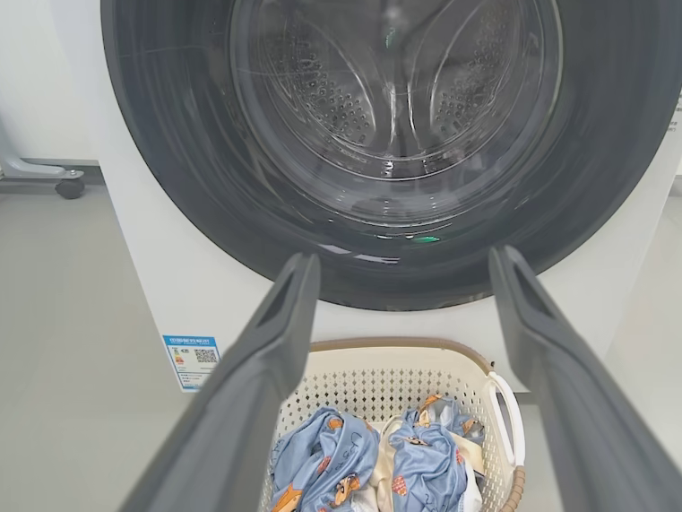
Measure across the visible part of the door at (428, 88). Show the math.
Real size ≈ 46.8 cm
Edges: (114, 88), (679, 88)
Apparent size = 679 − 114 = 565 px
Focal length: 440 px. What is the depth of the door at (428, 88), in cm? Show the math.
Distance = focal length × real size / apparent size = 440 × 46.8 / 565 = 36.4 cm
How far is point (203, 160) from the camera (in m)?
0.401
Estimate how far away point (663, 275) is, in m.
0.915
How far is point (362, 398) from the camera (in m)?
0.566
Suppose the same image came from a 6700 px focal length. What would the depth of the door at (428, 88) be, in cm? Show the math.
Distance = focal length × real size / apparent size = 6700 × 46.8 / 565 = 555.0 cm
